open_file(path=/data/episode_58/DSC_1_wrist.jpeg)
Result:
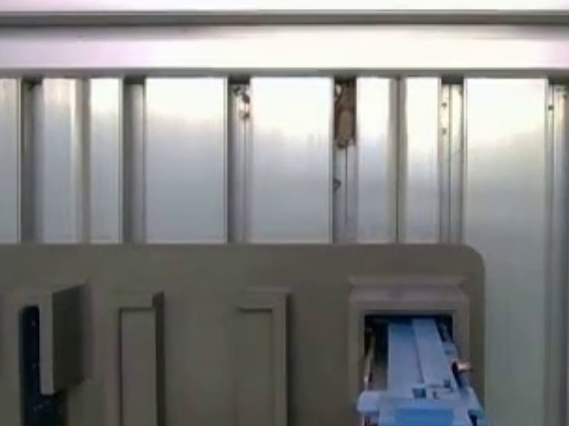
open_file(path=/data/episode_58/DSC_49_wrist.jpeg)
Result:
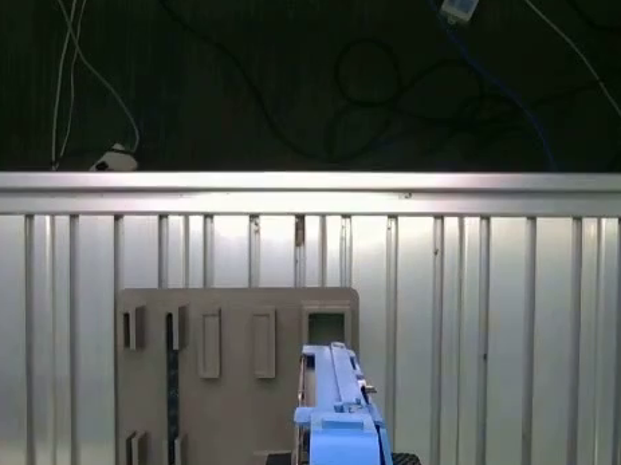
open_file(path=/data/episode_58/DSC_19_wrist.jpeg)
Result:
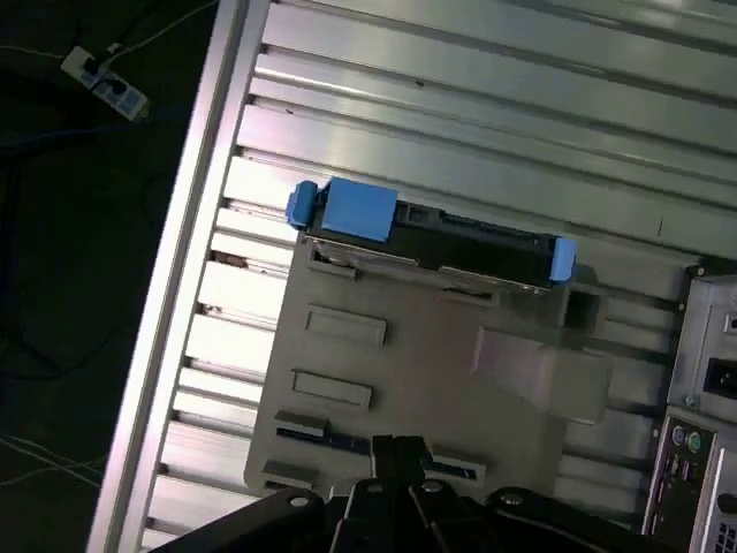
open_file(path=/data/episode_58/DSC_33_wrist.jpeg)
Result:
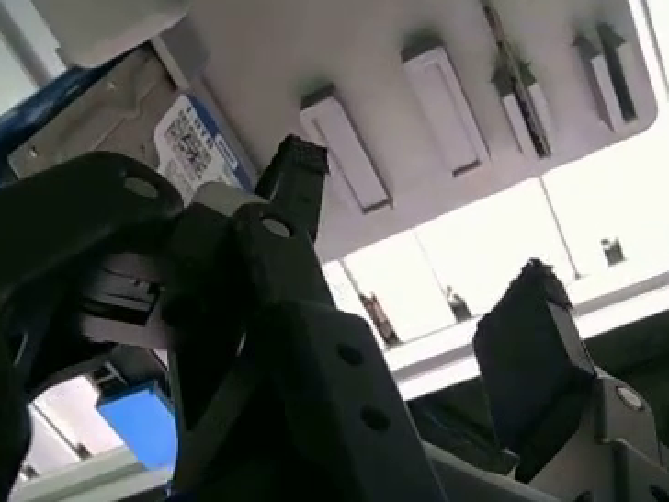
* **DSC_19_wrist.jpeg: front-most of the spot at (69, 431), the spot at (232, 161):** spot at (232, 161)
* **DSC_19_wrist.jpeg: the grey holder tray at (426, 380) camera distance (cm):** 32.4
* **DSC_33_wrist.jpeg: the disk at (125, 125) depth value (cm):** 22.9
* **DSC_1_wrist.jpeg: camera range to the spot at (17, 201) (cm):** 29.8
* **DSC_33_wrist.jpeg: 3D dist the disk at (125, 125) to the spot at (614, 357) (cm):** 129.1
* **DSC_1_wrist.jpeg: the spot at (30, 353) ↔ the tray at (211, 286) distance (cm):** 6.4
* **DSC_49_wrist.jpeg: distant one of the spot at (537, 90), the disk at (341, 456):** spot at (537, 90)
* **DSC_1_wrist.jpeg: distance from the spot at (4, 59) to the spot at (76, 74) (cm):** 2.8
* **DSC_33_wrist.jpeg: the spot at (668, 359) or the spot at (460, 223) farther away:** spot at (668, 359)
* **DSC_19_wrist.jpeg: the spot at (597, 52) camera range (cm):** 33.9
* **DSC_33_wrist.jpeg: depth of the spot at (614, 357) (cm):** 134.9
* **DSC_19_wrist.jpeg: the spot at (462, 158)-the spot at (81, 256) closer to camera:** spot at (462, 158)
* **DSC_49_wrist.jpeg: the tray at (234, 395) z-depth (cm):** 44.7
